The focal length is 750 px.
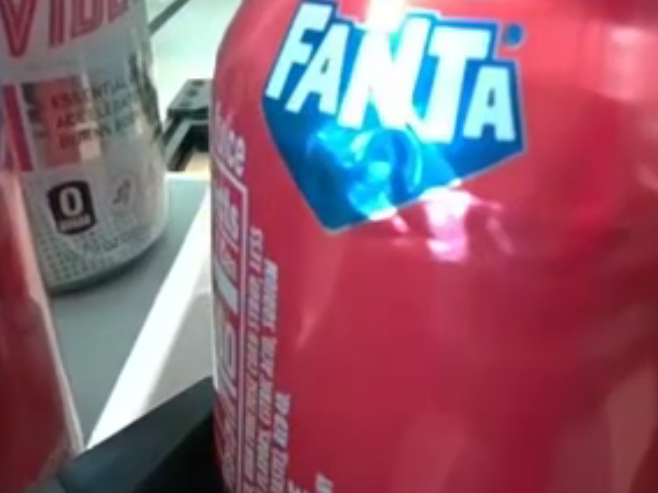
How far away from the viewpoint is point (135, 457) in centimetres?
7.9

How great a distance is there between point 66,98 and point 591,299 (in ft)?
0.394

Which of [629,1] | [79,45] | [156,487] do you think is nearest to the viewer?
[629,1]

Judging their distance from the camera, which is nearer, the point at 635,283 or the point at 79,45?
the point at 635,283

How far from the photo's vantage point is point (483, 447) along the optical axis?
5.9cm

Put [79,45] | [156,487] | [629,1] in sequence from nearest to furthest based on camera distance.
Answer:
[629,1] < [156,487] < [79,45]

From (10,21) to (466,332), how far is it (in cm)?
11.1

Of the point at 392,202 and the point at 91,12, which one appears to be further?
the point at 91,12

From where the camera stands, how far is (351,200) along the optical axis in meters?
0.055

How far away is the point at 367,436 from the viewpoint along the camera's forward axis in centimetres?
6.3

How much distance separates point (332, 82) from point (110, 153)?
11.3 cm

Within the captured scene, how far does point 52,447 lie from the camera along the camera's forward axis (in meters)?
0.101

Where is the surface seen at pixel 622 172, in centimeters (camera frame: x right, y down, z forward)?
(1.9, -0.5, 4.8)

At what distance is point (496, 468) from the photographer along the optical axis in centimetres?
5.9

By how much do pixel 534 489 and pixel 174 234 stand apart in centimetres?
14.0

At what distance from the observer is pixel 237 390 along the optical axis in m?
0.074

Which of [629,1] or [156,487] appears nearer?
[629,1]

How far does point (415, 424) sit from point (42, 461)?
0.199 ft

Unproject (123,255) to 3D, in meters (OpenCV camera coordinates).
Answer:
(-0.045, 0.002, 0.169)

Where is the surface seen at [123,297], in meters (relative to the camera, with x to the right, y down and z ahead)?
(-0.043, 0.011, 0.164)

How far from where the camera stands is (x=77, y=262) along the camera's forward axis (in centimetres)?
16.0

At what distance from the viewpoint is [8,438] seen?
0.092 m
